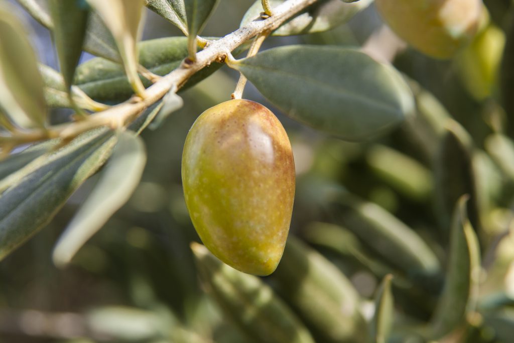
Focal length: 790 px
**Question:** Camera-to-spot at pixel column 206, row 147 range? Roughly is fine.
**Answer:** 11 cm.

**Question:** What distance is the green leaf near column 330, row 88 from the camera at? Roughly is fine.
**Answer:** 11 cm.

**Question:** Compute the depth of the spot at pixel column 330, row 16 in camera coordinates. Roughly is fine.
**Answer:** 14 cm.

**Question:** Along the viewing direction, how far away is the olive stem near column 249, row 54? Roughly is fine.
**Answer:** 12 cm.

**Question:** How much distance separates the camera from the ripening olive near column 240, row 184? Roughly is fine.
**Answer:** 11 cm.

